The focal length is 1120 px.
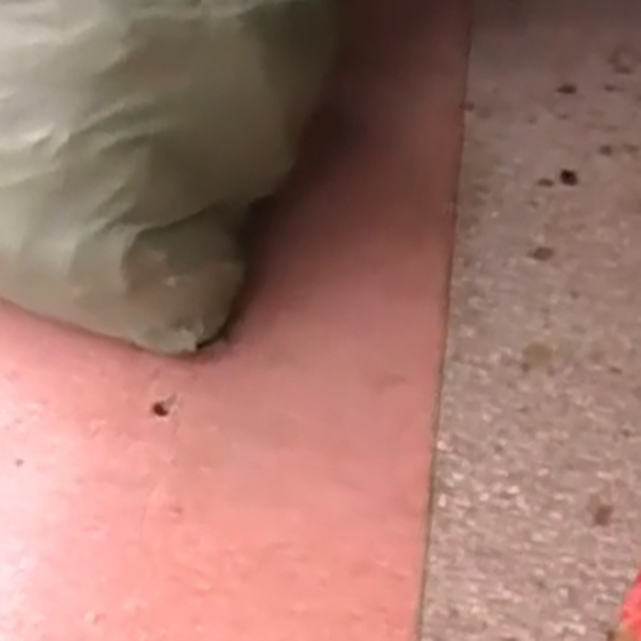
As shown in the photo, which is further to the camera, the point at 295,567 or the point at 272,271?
the point at 272,271

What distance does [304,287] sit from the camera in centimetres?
127.1

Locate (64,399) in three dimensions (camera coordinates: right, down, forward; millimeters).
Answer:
(-271, 84, 1192)

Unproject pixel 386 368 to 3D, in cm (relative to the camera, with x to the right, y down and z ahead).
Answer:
(7.2, 5.2, 122.5)

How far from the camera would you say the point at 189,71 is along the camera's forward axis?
1.126 m

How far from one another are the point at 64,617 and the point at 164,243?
0.386 metres

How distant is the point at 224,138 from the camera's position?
3.920ft

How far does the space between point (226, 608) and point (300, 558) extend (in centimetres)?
8.8

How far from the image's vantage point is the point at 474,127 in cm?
153.0

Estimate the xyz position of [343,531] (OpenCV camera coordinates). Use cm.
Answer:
(2.2, 20.3, 107.6)

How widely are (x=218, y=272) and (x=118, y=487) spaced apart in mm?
258

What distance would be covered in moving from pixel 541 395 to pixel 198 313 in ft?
1.244

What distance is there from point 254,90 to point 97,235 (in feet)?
0.774

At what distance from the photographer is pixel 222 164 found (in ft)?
3.983

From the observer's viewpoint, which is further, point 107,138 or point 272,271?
point 272,271

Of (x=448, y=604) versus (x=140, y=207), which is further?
(x=140, y=207)

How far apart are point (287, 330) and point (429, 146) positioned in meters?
0.369

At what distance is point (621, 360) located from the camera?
1256mm

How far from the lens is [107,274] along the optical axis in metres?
1.133

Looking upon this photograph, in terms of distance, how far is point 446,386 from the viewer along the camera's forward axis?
121.4 centimetres

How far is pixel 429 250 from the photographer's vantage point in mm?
1348
